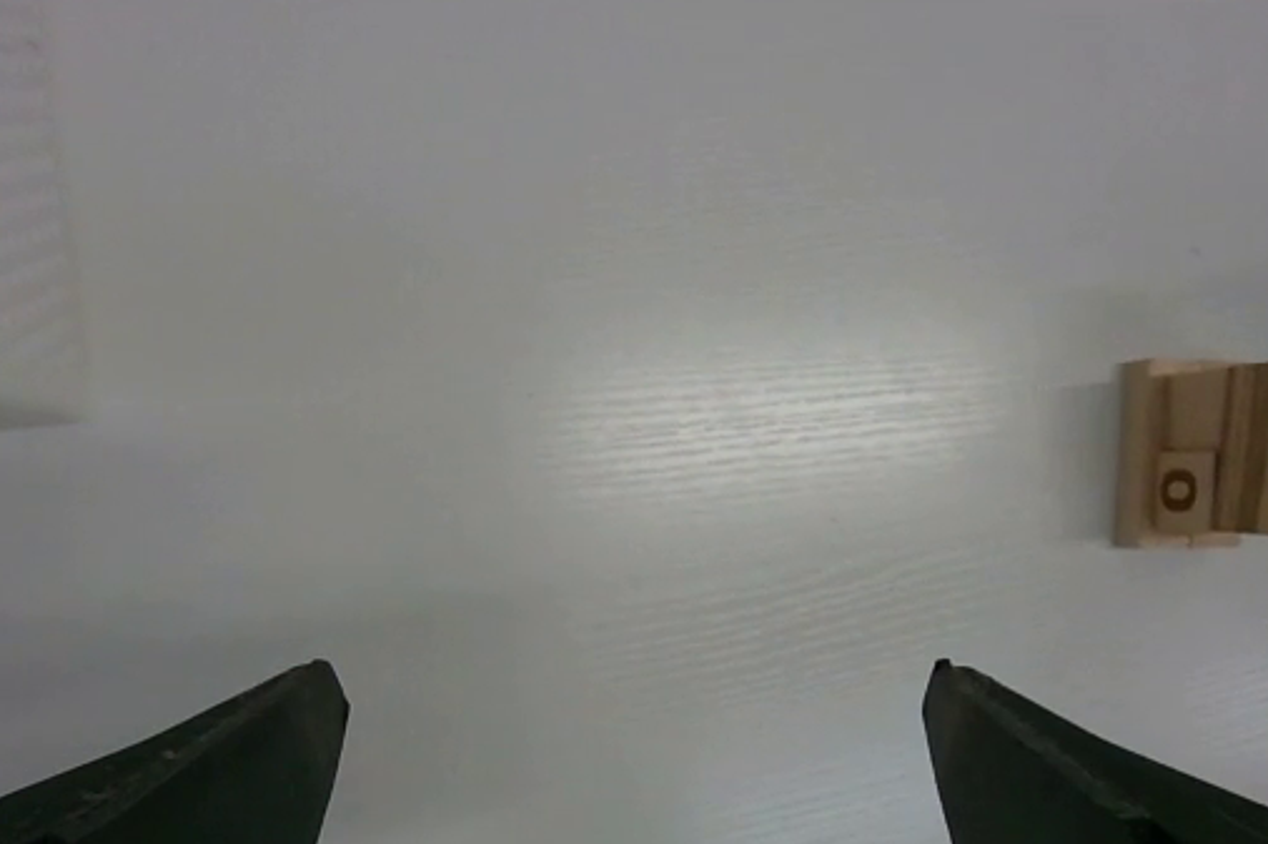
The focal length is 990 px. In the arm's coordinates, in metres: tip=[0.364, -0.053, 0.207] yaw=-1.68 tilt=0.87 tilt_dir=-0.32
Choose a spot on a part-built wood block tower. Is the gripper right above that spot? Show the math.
Part-built wood block tower: at (1234, 449)
Spot straight below the gripper: (517, 603)
Offset right in the image ≈ 0.249 m
Offset up in the image ≈ 0.050 m
Image right, in the arm's axes = (cos(yaw), sin(yaw)) = (cos(-1.68), sin(-1.68)) = (-0.109, -0.994)
Image up, in the arm's axes = (-sin(yaw), cos(yaw)) = (0.994, -0.109)
Move = offset right · image right + offset up · image up = 0.249 · (-0.109, -0.994) + 0.050 · (0.994, -0.109) = (0.023, -0.253) m
Goal = tip + move = (0.364, -0.053) + (0.023, -0.253) = (0.387, -0.306) m
Length of the move = √(0.023² + (-0.253)²) = 0.254 m
Lined up (within 0.02 m)? 0.254 ≥ 0.02, so no
